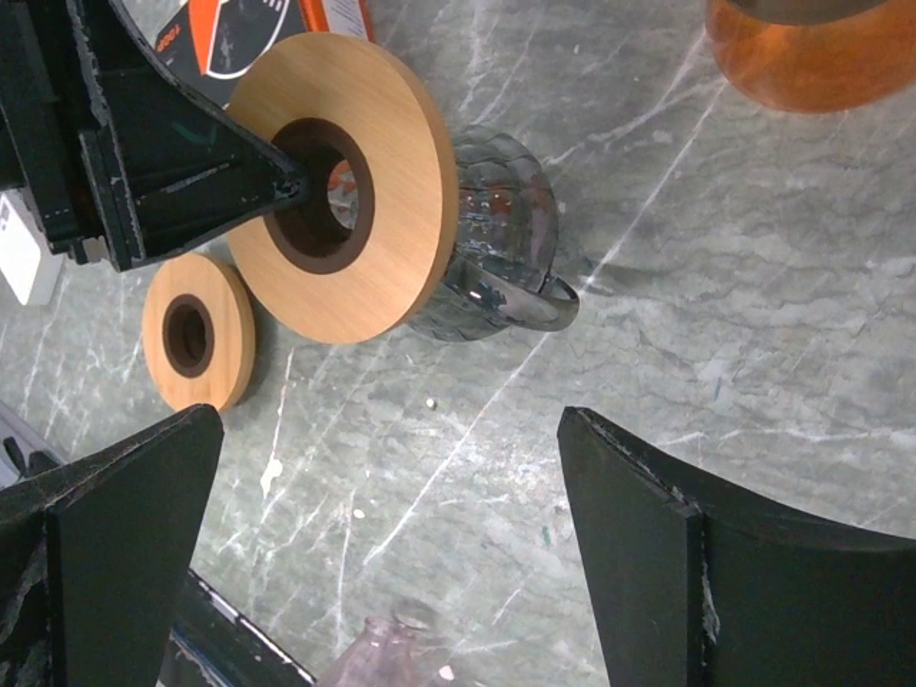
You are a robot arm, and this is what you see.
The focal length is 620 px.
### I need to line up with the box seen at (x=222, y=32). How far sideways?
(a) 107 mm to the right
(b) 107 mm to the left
b

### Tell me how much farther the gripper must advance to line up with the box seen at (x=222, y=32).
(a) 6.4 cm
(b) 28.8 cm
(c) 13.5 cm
b

